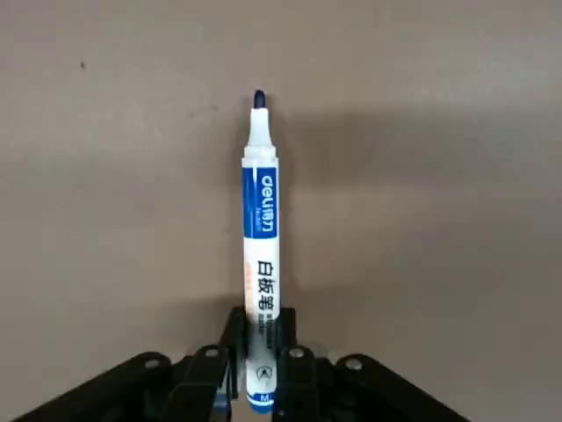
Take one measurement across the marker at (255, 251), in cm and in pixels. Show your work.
True size ≈ 1.4 cm
Edges: (244, 252), (278, 251)
Apparent size = √((278 - 244)² + (252 - 251)²) = 34 px
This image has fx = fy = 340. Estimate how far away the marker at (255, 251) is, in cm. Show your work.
Depth = focal length · true size / apparent size = 340 · 1.4 / 34 = 14.0 cm
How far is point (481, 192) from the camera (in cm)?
15.4
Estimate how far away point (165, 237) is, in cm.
15.6
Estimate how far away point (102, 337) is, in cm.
16.7
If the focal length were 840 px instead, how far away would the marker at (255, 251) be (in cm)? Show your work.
Depth = focal length · true size / apparent size = 840 · 1.4 / 34 = 34.6 cm
